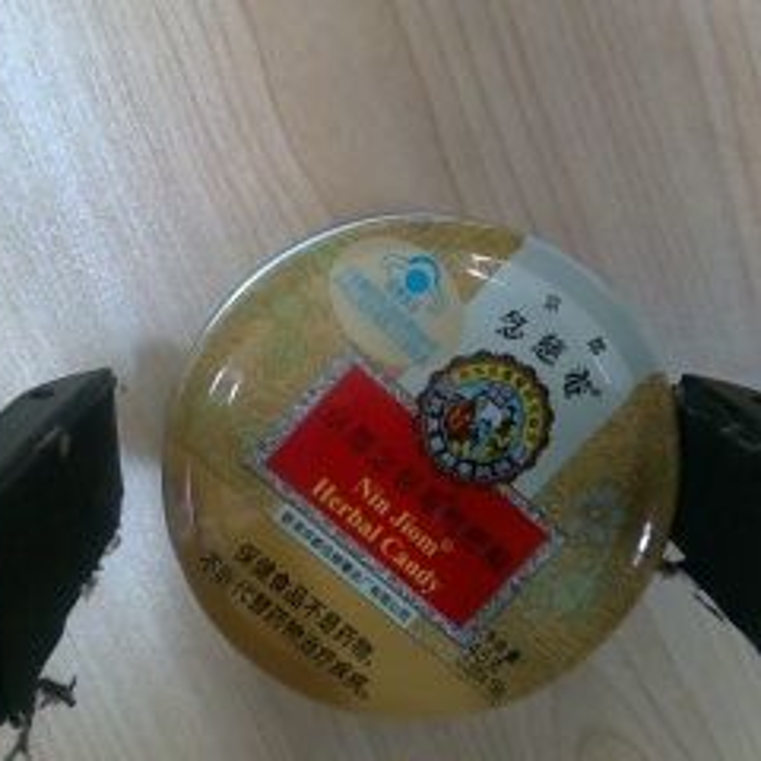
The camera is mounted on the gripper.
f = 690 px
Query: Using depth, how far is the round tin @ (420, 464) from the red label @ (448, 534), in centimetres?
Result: It comes to 1.1 centimetres.
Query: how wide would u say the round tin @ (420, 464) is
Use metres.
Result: Best guess: 0.060 metres.
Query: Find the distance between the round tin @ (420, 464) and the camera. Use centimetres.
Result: 9.3 centimetres.
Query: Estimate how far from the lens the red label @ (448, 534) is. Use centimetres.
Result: I'd estimate 9.5 centimetres.
